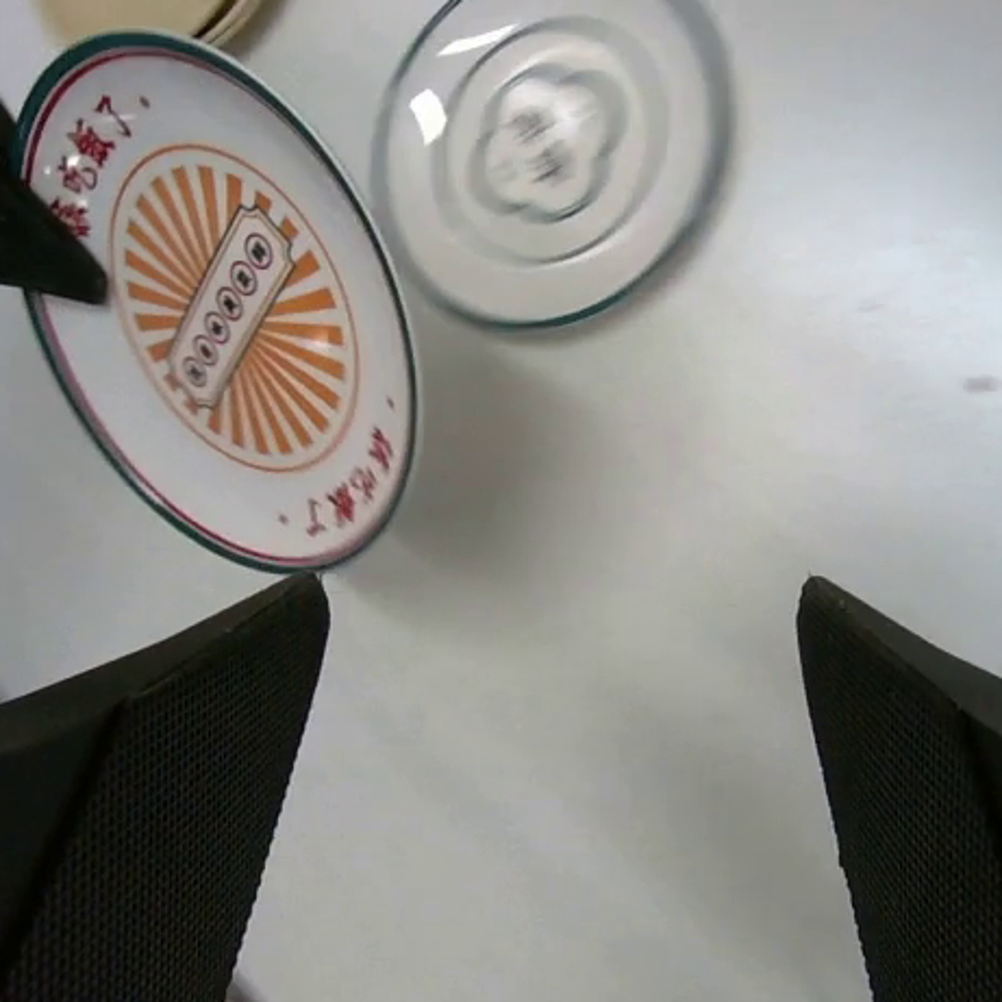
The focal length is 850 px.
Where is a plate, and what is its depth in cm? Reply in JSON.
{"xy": [238, 377], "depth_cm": 29.2}
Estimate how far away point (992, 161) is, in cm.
34.0
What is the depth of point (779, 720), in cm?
37.2
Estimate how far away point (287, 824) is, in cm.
47.5
